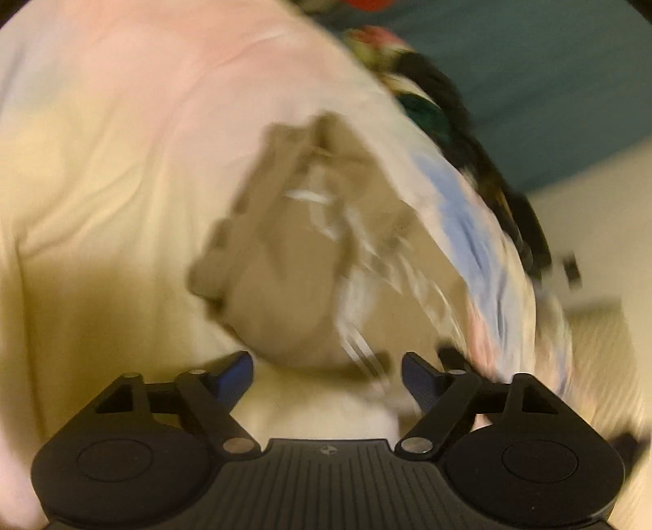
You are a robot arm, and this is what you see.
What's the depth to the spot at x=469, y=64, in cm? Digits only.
109.6
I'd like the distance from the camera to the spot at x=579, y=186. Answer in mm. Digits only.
1457
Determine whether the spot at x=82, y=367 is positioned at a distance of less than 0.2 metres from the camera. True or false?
true
